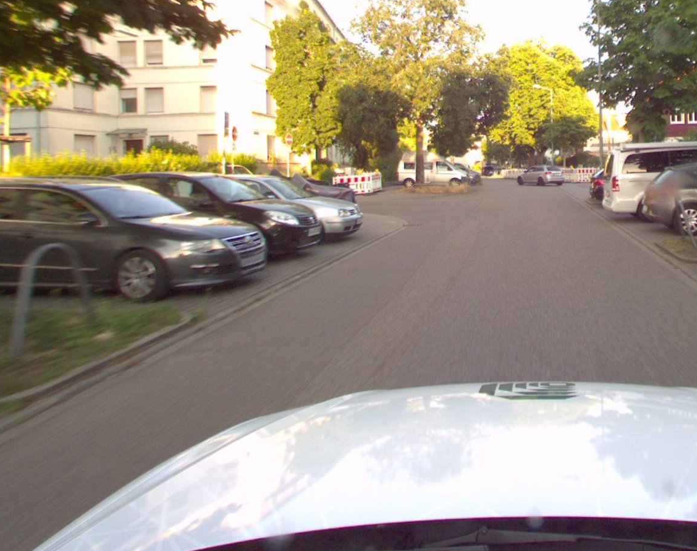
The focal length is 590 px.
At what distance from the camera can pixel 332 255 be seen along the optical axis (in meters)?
11.3

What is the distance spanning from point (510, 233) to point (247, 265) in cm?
619

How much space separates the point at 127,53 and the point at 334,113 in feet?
53.0

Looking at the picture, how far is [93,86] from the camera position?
902cm

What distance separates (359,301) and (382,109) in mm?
25099

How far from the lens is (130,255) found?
26.5 feet

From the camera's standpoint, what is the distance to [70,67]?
8.60 m

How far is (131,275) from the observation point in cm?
816

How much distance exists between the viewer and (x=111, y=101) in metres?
41.3

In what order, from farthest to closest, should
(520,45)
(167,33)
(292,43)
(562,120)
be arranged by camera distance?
1. (520,45)
2. (562,120)
3. (292,43)
4. (167,33)

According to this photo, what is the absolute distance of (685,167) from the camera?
10.3m

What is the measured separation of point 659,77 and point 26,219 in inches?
718

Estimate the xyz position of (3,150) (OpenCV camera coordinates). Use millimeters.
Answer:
(-18205, -7258, 38455)

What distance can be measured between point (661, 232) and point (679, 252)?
3081 millimetres

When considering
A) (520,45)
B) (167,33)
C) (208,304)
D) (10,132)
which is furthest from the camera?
(520,45)

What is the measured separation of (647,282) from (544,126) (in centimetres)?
5837

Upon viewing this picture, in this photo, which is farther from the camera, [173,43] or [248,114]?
[248,114]

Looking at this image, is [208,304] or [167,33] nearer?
[208,304]

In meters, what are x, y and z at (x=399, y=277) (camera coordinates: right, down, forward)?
(0.76, 0.03, 8.63)

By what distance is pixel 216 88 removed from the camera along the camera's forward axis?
130 feet

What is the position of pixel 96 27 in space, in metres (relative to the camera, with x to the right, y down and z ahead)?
(-2.91, -2.96, 7.74)

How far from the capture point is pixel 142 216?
8.64 meters

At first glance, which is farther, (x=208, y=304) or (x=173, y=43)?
(x=173, y=43)
